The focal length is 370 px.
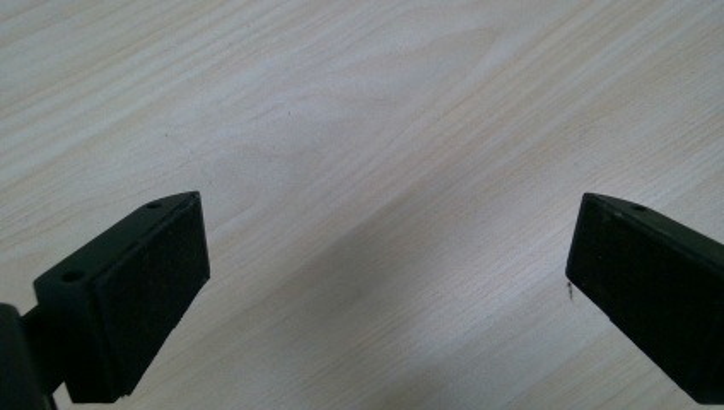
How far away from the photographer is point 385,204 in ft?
0.514

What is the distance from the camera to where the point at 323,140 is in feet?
0.520

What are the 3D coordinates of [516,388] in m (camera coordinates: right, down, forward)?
(0.063, 0.075, 0.151)

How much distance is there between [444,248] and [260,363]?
0.290 feet

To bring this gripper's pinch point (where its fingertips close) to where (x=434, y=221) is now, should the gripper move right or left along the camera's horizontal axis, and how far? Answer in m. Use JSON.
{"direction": "right", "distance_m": 0.021}

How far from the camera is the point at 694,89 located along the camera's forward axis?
0.549 ft

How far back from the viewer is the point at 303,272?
15.3 centimetres

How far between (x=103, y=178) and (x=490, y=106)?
0.168m

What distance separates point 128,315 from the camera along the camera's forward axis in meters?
0.063

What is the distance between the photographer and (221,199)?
154 mm

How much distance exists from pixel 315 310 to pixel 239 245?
0.041m

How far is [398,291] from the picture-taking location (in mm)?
153

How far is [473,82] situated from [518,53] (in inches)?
0.99

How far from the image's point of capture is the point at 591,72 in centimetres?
16.6

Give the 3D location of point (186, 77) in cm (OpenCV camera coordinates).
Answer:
(-7.6, -5.5, 15.9)

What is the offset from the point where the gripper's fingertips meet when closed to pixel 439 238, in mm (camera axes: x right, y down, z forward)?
(23, 12, 45)

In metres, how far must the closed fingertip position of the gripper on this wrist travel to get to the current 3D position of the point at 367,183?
0.048

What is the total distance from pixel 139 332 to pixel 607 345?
0.563 feet

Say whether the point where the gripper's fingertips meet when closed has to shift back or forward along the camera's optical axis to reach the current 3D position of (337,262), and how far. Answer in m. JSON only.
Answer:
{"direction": "forward", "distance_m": 0.042}

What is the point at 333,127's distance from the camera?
159mm

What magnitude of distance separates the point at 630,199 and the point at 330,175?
0.132m

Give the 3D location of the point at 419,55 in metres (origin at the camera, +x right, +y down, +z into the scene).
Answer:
(0.025, -0.066, 0.164)
